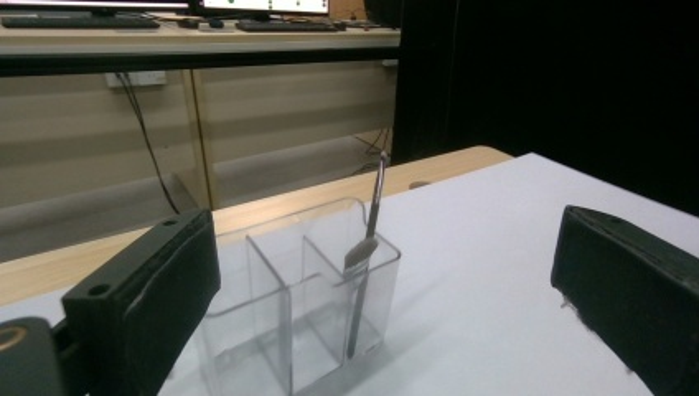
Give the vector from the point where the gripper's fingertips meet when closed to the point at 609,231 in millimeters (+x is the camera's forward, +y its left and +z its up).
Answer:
(-36, -47, 0)

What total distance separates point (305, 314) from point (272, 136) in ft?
4.80

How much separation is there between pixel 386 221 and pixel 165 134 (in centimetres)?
115.5

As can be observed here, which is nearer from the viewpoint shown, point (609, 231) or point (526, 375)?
point (609, 231)

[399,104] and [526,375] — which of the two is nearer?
[526,375]

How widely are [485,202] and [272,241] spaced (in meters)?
0.34

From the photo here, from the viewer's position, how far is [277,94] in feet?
4.97

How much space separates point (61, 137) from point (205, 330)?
1268 millimetres

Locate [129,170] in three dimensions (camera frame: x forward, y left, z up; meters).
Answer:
(1.263, 0.785, 0.097)

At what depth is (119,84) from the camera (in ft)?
3.71

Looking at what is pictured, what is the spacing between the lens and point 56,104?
1058mm

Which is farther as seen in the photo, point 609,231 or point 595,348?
point 595,348

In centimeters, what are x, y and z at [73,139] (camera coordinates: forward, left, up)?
(112.0, 87.5, 18.5)

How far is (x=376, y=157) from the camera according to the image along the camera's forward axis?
7.245ft

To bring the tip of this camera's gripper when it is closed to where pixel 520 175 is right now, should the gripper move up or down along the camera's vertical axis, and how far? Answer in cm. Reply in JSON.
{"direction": "up", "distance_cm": 4.3}

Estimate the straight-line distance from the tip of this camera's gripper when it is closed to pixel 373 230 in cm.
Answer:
14.2

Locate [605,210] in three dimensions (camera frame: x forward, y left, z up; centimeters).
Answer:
(48.6, -35.0, -1.7)

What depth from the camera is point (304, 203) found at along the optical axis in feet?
1.60

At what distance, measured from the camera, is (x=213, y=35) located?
123.7 cm

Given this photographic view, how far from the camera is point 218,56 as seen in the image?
3.044ft

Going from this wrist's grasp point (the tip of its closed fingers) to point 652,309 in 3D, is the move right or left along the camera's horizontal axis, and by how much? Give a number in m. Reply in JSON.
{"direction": "right", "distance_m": 0.048}

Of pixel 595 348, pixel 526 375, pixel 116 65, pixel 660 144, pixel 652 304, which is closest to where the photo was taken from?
pixel 652 304

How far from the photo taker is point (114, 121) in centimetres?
116.9

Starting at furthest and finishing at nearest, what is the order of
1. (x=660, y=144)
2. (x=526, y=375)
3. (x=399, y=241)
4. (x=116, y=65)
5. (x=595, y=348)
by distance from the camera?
(x=660, y=144) > (x=116, y=65) > (x=399, y=241) > (x=595, y=348) > (x=526, y=375)

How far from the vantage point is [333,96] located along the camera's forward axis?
1696 millimetres

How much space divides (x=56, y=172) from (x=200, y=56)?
0.66 metres

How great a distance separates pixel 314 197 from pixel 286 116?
1.16 metres
